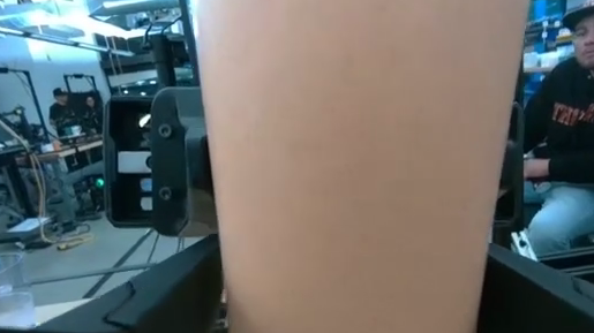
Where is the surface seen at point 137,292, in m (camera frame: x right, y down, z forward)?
(-0.030, 0.023, 0.069)

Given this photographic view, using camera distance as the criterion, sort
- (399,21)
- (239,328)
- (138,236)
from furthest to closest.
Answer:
1. (138,236)
2. (239,328)
3. (399,21)

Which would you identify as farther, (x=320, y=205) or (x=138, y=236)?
(x=138, y=236)

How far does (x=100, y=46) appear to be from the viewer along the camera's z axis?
451.6 centimetres

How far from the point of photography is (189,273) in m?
0.079

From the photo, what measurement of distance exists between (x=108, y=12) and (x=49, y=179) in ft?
6.677

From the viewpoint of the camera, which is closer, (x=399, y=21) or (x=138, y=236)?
(x=399, y=21)

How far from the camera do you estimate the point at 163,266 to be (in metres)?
0.081

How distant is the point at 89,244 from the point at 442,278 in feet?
13.121

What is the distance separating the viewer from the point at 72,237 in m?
3.710

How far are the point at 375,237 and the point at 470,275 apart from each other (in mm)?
25

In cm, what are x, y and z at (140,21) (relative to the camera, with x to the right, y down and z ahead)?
(-189.0, -174.8, 462.5)

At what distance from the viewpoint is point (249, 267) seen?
73mm

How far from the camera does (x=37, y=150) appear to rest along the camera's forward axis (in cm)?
397.6

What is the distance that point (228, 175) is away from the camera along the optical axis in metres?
0.072

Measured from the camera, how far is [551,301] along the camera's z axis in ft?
0.218

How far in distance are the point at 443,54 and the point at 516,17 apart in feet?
0.058
